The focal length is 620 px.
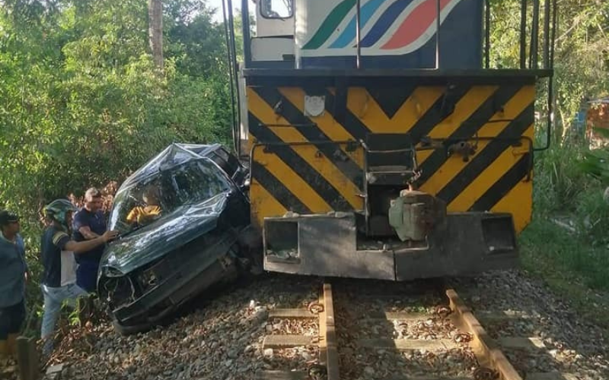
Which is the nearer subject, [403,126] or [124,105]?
[403,126]

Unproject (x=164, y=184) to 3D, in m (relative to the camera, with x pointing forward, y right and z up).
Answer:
(6.57, -1.48, 0.06)

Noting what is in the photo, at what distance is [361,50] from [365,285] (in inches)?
77.2

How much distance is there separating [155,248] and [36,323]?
334 centimetres

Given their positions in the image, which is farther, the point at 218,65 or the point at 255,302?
the point at 218,65

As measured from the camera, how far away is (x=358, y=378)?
3.48 meters

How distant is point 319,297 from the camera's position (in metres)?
4.80

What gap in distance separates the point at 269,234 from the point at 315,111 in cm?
102

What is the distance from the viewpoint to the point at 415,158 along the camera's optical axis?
4805mm

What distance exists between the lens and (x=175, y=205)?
251 inches

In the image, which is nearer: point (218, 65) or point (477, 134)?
point (477, 134)

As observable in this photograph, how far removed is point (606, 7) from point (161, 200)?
11.5m

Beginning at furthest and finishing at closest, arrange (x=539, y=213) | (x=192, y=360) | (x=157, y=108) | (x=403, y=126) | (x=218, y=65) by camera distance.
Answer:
1. (x=218, y=65)
2. (x=157, y=108)
3. (x=539, y=213)
4. (x=403, y=126)
5. (x=192, y=360)

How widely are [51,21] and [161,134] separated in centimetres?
597

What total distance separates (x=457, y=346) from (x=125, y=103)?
9301mm

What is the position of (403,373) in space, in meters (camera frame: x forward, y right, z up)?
(3.59, 0.57, -1.07)

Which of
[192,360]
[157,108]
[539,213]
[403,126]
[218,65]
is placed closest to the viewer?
[192,360]

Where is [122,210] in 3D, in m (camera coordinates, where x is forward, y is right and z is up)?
(6.52, -1.92, -0.21)

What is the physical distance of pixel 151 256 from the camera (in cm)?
516

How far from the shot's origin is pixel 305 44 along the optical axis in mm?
5059

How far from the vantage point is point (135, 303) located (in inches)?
197

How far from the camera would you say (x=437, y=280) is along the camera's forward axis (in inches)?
206

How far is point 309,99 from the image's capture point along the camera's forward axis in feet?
15.7
